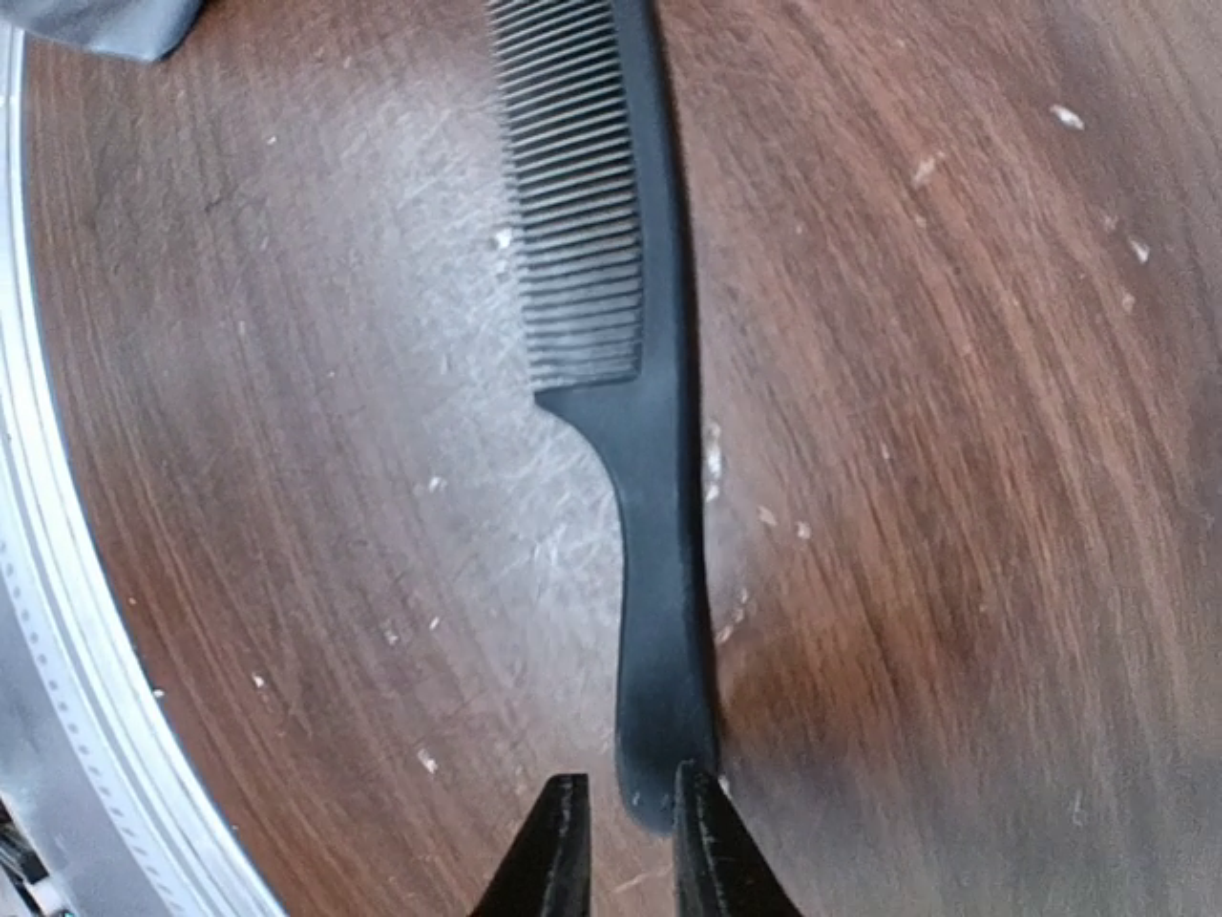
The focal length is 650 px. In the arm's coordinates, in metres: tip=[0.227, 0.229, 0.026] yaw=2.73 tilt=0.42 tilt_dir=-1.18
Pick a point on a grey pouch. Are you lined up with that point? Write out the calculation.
Grey pouch: at (142, 29)
Spot straight below the gripper: (656, 754)
Offset right in the picture: about -0.126 m
Offset up in the picture: about 0.161 m
Picture right, in the arm's axes = (cos(yaw), sin(yaw)) = (cos(2.73), sin(2.73)) = (-0.916, 0.400)
Picture up, in the arm's axes = (-sin(yaw), cos(yaw)) = (-0.400, -0.916)
Move = offset right * picture right + offset up * picture up = -0.126 * (-0.916, 0.400) + 0.161 * (-0.400, -0.916) = (0.051, -0.198) m
New position = tip + move = (0.227, 0.229) + (0.051, -0.198) = (0.278, 0.031) m
Length of the move = sqrt(0.051^2 + (-0.198)^2) = 0.204 m
Lined up (within 0.02 m)? 0.204 >= 0.02, so no
